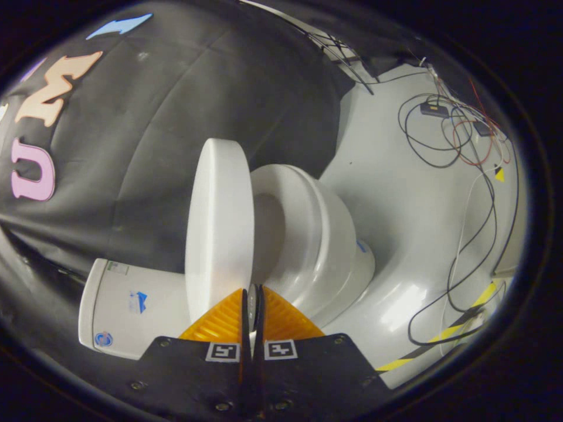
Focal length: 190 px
**From the viewpoint of this shot, is the pale floor seen at (399,193) under 30 cm away? Yes or no?**
No.

**how far past the point at (208,346) is the point at (374,126), depth-wise
In centimeters, please. Just the number.**
43.7

**Does the point at (192,332) lie farther from the camera than the point at (380,157)? Yes or no?**
No.

**Which is nearer to the camera, would you say: the point at (234,337) or the point at (413,169)?**
point at (234,337)

**Quick one: depth of the point at (293,342) in centimeters? Just the number.**
6.5

**how far is it the pale floor seen at (399,193) to the point at (374,126)
In centimeters, please. Just the number.**
27.1

